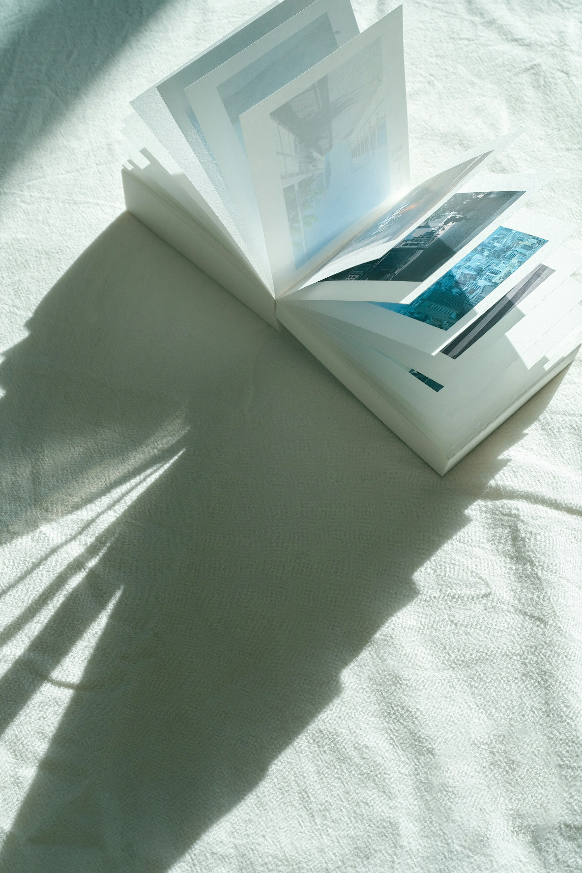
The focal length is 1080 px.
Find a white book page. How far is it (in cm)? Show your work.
Location: (410, 209)
Endpoints: (302, 286), (520, 131)
Size in the image = sqrt((520 - 302)**2 + (286 - 131)**2) = 267 px
Actual size ~ 17.1 cm
Depth = focal length * actual size / size in the image = 1080 * 17.1 / 267 = 69.2 cm
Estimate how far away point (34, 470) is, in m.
0.719
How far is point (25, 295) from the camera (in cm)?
78.6
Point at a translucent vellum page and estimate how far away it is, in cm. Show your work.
Location: (329, 151)
Endpoints: (276, 292), (400, 7)
Size in the image = sqrt((400 - 276)**2 + (292 - 7)**2) = 311 px
Actual size ~ 19.9 cm
Depth = focal length * actual size / size in the image = 1080 * 19.9 / 311 = 69.1 cm
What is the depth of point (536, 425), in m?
0.726
